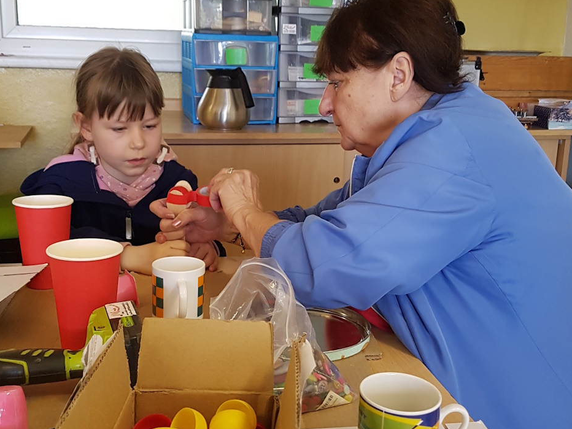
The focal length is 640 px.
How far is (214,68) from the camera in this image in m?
2.66

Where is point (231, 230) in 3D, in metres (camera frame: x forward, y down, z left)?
(1.45, 0.04, 0.12)

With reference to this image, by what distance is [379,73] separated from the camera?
109cm

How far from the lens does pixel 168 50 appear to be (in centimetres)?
308

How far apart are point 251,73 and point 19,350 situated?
83.7 inches

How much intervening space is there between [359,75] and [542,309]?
493mm

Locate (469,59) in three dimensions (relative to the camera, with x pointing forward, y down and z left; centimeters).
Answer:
(290, -71, -84)

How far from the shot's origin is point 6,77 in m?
2.95

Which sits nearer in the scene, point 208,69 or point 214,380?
point 214,380

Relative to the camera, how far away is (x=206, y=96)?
8.32 ft

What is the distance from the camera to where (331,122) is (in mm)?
2857

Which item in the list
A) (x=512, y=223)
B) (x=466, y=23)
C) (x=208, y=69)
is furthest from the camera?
(x=466, y=23)

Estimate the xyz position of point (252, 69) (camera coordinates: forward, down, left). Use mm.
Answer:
(2711, -618, 142)

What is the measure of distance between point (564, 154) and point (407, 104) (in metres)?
1.94

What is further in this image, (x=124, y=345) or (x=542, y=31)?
(x=542, y=31)

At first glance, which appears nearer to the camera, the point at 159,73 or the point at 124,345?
the point at 124,345

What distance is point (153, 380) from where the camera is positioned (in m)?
0.66

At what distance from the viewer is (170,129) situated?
252 centimetres

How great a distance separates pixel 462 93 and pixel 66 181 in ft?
3.45

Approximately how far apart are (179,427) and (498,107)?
2.47 ft

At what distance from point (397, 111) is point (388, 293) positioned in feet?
1.10

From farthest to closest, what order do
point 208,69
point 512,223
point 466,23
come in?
point 466,23 > point 208,69 > point 512,223

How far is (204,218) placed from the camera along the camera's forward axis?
136 cm
